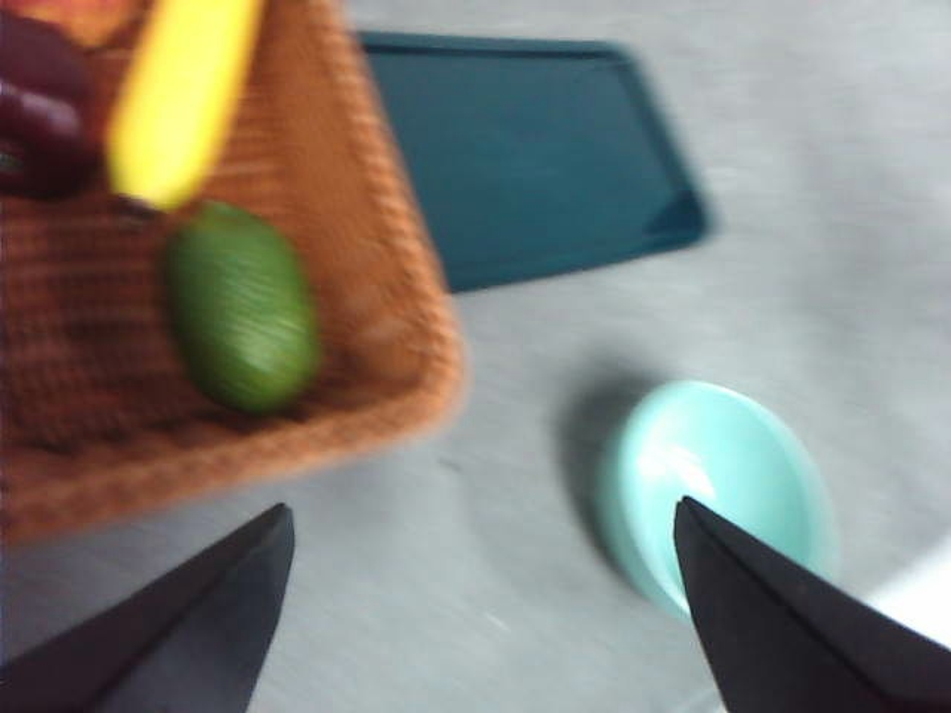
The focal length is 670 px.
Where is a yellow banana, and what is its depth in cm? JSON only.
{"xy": [176, 92], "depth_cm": 28.0}
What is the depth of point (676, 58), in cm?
54.1
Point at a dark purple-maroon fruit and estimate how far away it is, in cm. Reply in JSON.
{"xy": [43, 112], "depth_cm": 24.2}
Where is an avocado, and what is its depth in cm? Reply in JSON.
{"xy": [241, 308], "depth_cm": 25.1}
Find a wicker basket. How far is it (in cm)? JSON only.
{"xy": [388, 284], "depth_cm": 29.5}
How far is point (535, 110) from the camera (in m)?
0.448
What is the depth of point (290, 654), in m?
0.272
